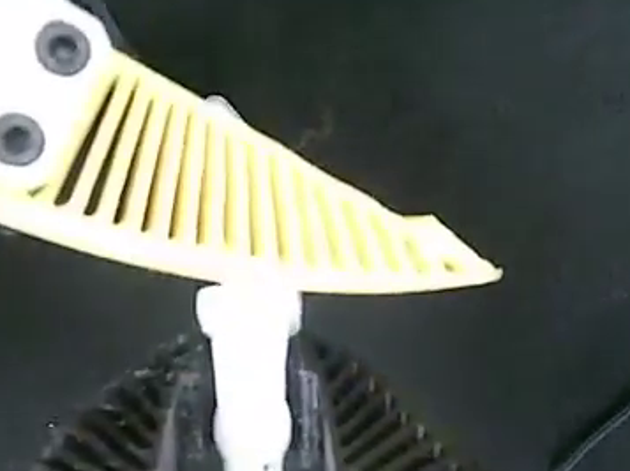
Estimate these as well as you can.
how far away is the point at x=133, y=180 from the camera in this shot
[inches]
approx. 4.5 in

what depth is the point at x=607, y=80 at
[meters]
approx. 0.241 m

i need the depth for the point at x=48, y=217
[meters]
approx. 0.107 m

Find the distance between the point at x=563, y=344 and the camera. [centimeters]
approx. 26.5 cm

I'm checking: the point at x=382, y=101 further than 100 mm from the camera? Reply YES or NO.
YES

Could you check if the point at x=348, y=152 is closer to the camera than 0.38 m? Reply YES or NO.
YES

